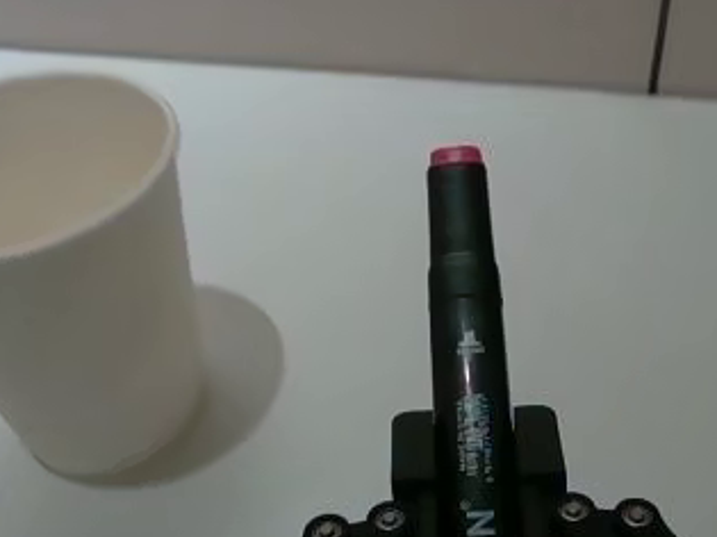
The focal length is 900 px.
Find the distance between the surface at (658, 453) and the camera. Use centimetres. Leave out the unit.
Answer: 30.3
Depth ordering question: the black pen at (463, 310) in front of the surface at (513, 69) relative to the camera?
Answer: yes
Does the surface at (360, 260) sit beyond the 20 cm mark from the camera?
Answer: yes
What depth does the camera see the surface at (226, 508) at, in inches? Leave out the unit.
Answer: 12.0
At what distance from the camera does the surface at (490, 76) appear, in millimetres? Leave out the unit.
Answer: 522
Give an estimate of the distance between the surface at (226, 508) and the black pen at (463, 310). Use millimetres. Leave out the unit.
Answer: 162
